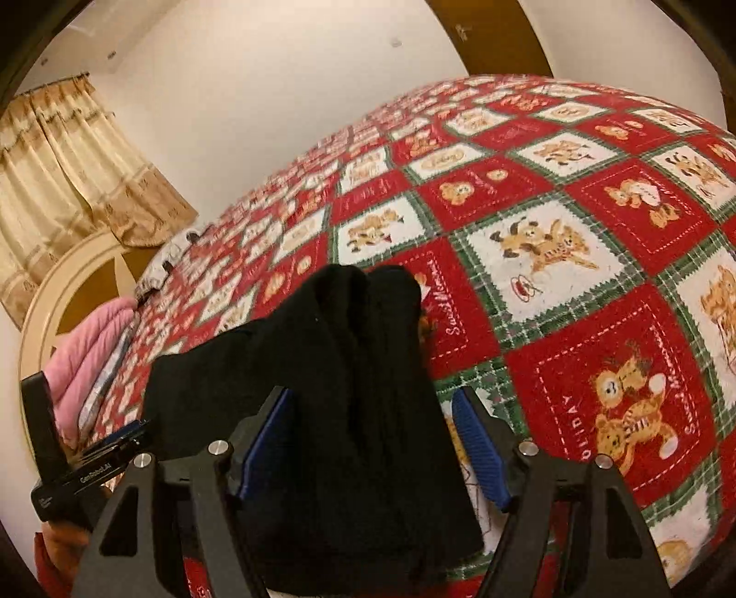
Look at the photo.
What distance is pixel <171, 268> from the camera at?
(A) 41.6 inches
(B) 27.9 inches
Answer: A
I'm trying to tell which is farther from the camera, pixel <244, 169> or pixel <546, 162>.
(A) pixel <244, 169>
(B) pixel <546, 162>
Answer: A
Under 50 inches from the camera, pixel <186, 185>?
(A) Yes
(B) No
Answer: B
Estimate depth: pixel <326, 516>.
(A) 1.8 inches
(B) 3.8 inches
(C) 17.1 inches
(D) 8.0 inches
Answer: B
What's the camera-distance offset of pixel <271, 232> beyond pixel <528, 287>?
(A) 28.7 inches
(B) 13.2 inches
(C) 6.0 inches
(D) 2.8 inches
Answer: B
